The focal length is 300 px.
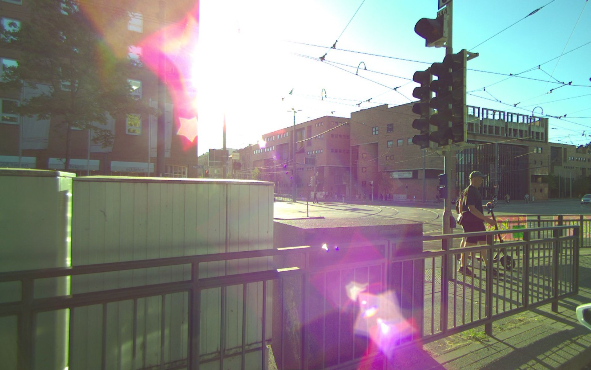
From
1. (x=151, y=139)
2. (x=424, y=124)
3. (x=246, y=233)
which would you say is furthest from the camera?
(x=151, y=139)

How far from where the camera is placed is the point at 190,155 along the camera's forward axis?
2737 centimetres

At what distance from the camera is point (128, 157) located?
2506 cm

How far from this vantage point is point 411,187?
64060 mm

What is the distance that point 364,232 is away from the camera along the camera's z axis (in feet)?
37.2

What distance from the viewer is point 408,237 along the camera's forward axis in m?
10.3

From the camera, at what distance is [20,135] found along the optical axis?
18165 mm

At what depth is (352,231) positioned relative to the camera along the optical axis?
11602mm

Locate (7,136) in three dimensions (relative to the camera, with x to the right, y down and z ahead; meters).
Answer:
(-20.46, -3.46, 21.39)

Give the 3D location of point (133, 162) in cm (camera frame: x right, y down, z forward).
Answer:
(-1361, -200, 2508)

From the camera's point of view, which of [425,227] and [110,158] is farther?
[110,158]

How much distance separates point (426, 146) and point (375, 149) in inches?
2787

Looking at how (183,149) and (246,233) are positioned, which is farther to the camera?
(183,149)

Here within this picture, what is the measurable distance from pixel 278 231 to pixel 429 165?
58194 mm

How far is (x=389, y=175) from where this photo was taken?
73546 mm

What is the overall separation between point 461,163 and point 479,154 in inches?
163

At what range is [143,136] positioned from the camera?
2558cm

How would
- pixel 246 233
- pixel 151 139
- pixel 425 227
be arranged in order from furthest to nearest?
1. pixel 151 139
2. pixel 425 227
3. pixel 246 233

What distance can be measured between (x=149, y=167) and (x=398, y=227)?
21106 mm

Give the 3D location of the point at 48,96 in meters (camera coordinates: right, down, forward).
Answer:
(-9.16, -3.20, 11.15)

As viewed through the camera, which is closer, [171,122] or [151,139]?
[151,139]

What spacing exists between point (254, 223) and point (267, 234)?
323 cm

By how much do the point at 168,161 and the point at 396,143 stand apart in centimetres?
5286
